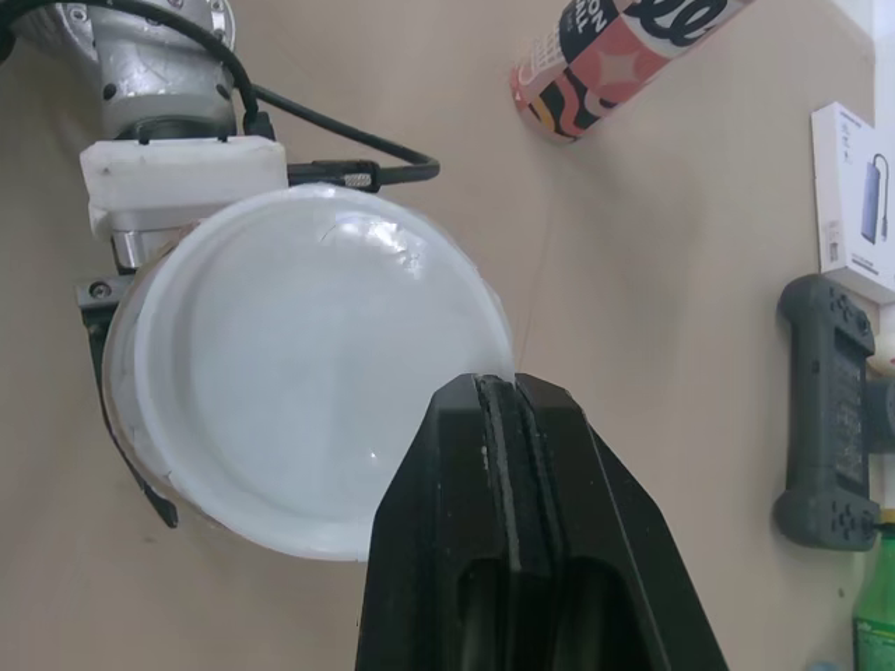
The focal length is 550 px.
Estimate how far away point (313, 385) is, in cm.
10.9
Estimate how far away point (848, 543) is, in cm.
39.7
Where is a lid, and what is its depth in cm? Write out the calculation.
Pixel: (305, 320)
Edge pixels: (191, 499), (421, 217)
Span in pixels = sqrt((421 - 191)^2 + (499 - 217)^2) = 364 px
Physical span: about 6.7 cm
Distance from the camera = focal length * physical span / span in pixels = 550 * 6.7 / 364 = 10.1 cm
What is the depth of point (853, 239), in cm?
50.0
